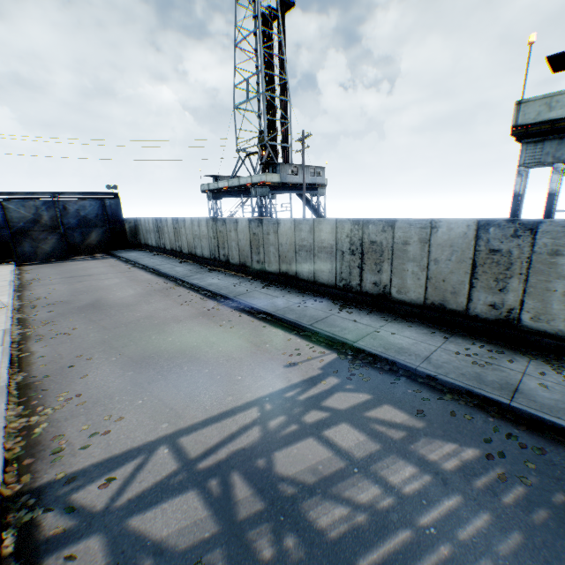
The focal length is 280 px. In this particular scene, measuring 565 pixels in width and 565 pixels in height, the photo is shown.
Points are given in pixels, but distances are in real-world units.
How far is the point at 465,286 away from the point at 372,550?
7351 mm

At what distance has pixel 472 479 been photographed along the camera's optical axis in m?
4.37

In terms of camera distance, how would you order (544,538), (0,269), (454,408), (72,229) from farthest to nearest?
(72,229), (0,269), (454,408), (544,538)

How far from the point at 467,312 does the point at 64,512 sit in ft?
33.4

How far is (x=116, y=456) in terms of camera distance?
504 centimetres

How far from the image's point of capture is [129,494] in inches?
171

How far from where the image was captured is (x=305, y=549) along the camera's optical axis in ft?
11.7

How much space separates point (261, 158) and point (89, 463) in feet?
113

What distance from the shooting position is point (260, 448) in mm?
5082

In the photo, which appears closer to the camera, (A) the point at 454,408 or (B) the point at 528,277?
(A) the point at 454,408

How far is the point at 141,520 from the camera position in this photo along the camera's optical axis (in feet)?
13.1

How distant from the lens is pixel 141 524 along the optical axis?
3.93 meters

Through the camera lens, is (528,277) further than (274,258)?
No

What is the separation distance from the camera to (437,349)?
784 centimetres

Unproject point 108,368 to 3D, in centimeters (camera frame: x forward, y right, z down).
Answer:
(791, -488, 241)

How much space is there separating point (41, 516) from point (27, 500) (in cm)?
45

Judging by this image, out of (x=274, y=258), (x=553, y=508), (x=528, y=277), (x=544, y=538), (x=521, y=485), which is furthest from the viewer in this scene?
(x=274, y=258)

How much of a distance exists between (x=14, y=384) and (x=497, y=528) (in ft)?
34.2

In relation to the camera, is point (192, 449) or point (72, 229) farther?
point (72, 229)

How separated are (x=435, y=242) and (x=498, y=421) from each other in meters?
5.23

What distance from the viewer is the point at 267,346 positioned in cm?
880

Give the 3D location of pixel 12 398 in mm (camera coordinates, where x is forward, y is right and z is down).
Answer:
(6730, -6425, 2766)

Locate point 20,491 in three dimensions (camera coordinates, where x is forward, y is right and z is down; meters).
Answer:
(4.48, -4.15, 3.31)
